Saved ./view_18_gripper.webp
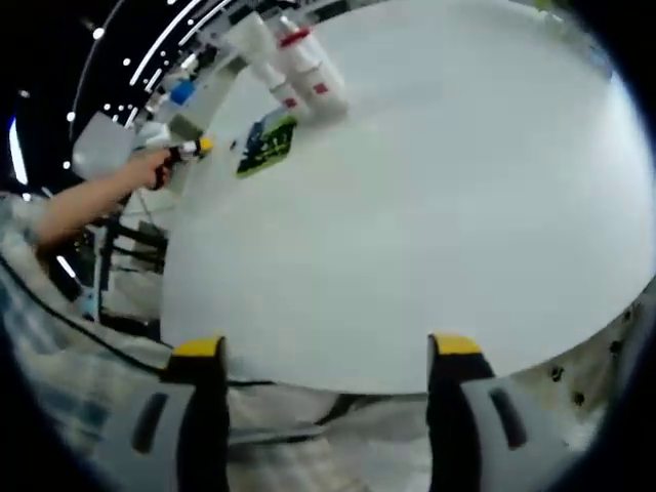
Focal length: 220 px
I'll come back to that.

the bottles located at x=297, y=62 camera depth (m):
0.18
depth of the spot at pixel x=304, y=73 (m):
0.19
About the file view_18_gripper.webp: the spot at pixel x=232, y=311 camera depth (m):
0.24
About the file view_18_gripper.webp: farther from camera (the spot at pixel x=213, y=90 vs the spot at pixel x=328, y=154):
spot at pixel x=213, y=90
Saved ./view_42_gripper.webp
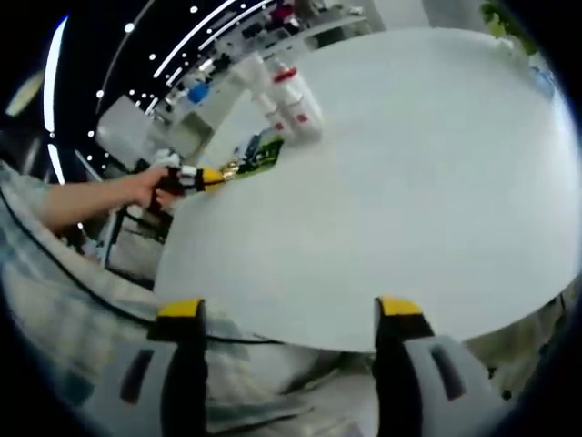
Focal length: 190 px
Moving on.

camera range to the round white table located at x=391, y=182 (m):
0.21
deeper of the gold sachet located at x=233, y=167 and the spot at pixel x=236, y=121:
spot at pixel x=236, y=121
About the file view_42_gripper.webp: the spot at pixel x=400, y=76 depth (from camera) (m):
0.29
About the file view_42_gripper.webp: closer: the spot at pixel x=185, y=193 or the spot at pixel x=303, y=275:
spot at pixel x=303, y=275
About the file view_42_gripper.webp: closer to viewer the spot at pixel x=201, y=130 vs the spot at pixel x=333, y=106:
spot at pixel x=333, y=106
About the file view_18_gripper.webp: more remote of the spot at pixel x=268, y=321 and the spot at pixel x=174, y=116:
spot at pixel x=174, y=116
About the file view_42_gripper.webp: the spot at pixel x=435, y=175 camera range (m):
0.17
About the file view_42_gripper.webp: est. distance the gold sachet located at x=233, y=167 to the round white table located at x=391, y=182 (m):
0.35
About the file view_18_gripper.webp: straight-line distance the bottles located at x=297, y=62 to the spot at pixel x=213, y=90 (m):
2.61
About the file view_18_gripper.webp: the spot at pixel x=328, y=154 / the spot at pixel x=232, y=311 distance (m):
0.22
